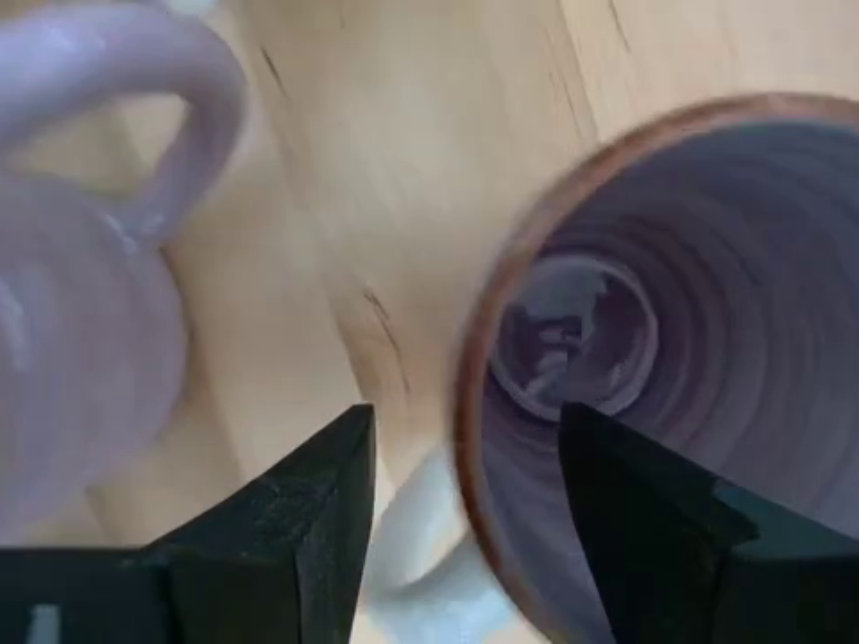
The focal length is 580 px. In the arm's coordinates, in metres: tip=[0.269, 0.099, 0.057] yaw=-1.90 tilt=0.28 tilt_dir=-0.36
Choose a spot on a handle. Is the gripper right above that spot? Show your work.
Handle: at (72, 56)
Where the gripper would land: (453, 368)
Offset right in the picture ≈ -0.061 m
Offset up in the picture ≈ 0.059 m
Picture right, in the arm's axes = (cos(yaw), sin(yaw)) = (cos(-1.90), sin(-1.90)) = (-0.323, -0.946)
Picture up, in the arm's axes = (-sin(yaw), cos(yaw)) = (0.946, -0.323)
Move = offset right · picture right + offset up · picture up = -0.061 · (-0.323, -0.946) + 0.059 · (0.946, -0.323) = (0.076, 0.039) m
Goal = tip + move = (0.269, 0.099) + (0.076, 0.039) = (0.345, 0.138) m
Length of the move = √(0.076² + 0.039²) = 0.085 m
Lined up (within 0.02 m)? 0.085 ≥ 0.02, so no
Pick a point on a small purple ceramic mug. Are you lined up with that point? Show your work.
Small purple ceramic mug: at (739, 294)
Where the gripper would land: (453, 368)
Offset right in the picture ≈ 0.058 m
Offset up in the picture ≈ 0.024 m
Picture right, in the arm's axes = (cos(yaw), sin(yaw)) = (cos(-1.90), sin(-1.90)) = (-0.323, -0.946)
Picture up, in the arm's axes = (-sin(yaw), cos(yaw)) = (0.946, -0.323)
Move = offset right · picture right + offset up · picture up = 0.058 · (-0.323, -0.946) + 0.024 · (0.946, -0.323) = (0.004, -0.063) m
Goal = tip + move = (0.269, 0.099) + (0.004, -0.063) = (0.273, 0.036) m
Length of the move = √(0.004² + (-0.063)²) = 0.063 m
Lined up (within 0.02 m)? 0.063 ≥ 0.02, so no
